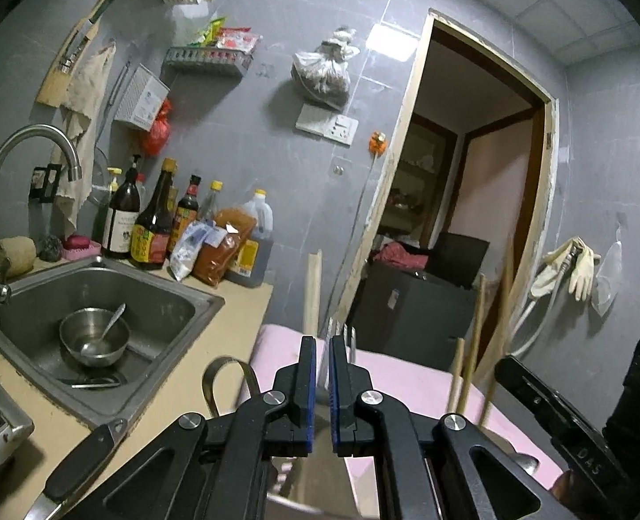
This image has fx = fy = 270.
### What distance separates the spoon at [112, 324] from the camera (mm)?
It's 445 mm away.

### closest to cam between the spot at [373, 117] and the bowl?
The bowl is closer to the camera.

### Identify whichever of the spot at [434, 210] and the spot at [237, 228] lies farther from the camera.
The spot at [434, 210] lies farther out.

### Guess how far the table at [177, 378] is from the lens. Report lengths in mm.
Roughly 266 mm.

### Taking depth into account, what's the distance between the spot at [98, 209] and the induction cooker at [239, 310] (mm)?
I can't tell, because I don't see any induction cooker.

